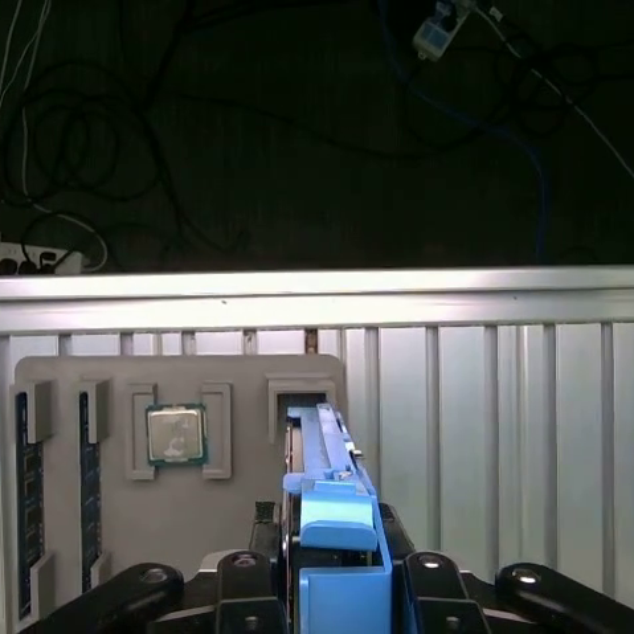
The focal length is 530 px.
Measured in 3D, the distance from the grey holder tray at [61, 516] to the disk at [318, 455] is 23 centimetres.
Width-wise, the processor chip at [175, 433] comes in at 3 centimetres.
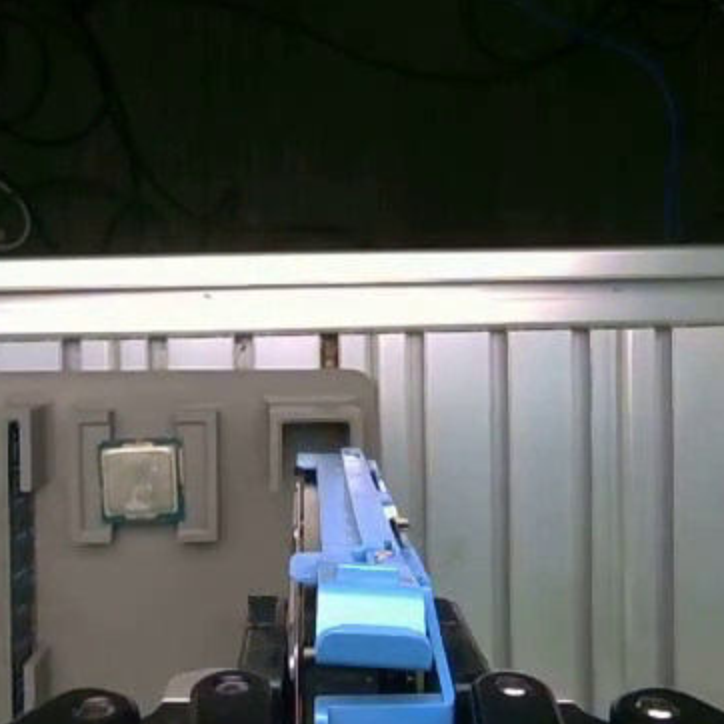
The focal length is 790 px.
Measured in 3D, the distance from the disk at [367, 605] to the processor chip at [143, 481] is 24 centimetres.
